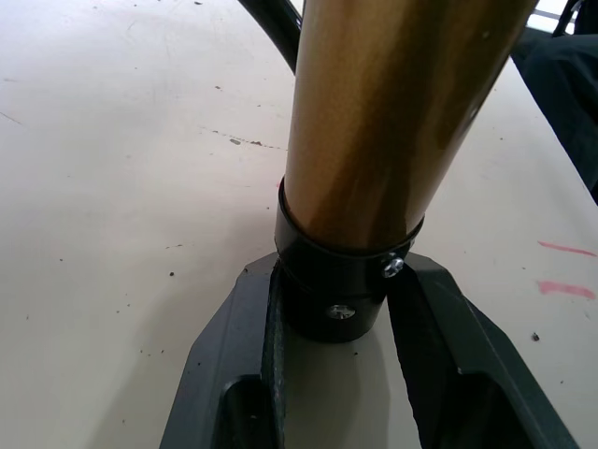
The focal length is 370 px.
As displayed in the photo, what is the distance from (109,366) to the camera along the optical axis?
0.278 ft

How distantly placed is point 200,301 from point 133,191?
0.047 metres

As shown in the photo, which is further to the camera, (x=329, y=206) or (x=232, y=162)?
(x=232, y=162)

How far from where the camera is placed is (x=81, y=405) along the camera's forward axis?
0.079 metres

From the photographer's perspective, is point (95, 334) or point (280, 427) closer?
point (280, 427)

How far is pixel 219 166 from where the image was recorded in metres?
0.135

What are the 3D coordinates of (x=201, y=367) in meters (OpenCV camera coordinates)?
(-0.016, 0.024, 0.061)

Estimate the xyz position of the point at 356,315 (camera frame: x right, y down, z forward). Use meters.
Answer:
(0.013, 0.021, 0.085)

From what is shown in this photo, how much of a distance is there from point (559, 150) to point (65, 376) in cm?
22.2

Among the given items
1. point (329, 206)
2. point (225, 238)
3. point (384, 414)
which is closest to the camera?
point (329, 206)

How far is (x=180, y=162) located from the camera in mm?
133

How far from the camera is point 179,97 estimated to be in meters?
0.160

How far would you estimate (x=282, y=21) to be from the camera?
6.8 centimetres

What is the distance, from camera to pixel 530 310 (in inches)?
4.46

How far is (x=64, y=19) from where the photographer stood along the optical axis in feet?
0.620

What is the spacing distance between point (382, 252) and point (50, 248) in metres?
0.091

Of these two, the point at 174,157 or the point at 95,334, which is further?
the point at 174,157

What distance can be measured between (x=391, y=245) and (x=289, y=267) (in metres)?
0.022

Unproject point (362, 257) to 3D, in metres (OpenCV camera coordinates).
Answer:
(0.012, 0.006, 0.070)

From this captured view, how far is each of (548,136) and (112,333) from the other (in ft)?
0.712

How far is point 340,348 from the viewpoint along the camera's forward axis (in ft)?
0.309

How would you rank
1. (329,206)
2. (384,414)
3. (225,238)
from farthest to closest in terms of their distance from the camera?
(225,238)
(384,414)
(329,206)

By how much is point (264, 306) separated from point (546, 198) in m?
0.143
